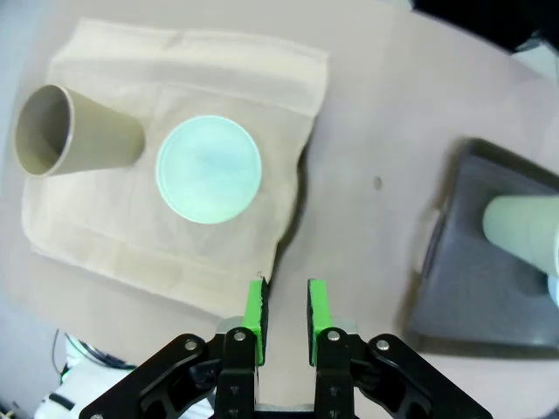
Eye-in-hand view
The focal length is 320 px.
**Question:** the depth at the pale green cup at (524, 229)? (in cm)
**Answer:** It's about 26.1 centimeters away.

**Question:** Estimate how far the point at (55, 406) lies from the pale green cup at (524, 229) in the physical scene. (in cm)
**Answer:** approx 74.2 centimeters

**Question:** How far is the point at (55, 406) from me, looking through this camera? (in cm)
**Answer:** Approximately 38.3 centimeters.

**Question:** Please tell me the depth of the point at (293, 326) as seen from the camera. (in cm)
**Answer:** Roughly 40.1 centimeters.

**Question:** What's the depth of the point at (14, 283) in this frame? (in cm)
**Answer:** It's about 42.5 centimeters away.

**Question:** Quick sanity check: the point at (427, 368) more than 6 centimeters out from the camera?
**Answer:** Yes

